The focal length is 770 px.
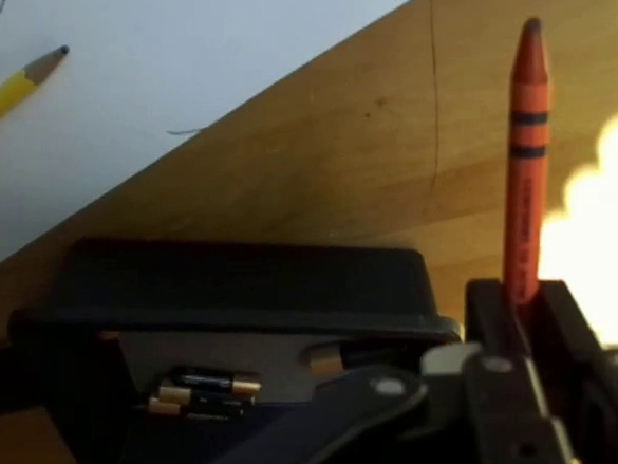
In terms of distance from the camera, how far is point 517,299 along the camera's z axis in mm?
155

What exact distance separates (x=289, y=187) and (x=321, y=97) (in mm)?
48

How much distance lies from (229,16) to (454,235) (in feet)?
0.450

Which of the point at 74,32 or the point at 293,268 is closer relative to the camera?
the point at 74,32

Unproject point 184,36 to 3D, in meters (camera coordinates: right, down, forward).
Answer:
(-0.039, -0.063, 0.254)

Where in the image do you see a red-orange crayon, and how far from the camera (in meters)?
(527, 186), 0.148 meters

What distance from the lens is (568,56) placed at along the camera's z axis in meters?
0.252

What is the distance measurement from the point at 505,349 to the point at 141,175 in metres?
0.204

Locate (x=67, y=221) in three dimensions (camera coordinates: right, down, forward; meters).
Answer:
(-0.098, -0.004, 0.328)

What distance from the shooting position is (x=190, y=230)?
1.082 ft

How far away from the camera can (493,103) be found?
26.9 centimetres

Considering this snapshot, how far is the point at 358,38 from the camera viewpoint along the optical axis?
251 mm

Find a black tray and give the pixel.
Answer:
(251, 281)

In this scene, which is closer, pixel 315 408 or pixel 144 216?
pixel 315 408

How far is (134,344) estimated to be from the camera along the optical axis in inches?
15.56

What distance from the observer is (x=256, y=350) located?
0.395 m

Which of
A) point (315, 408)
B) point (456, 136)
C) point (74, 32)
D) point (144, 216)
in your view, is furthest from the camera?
point (144, 216)

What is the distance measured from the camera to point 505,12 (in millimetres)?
240

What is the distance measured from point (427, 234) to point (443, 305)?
55 mm
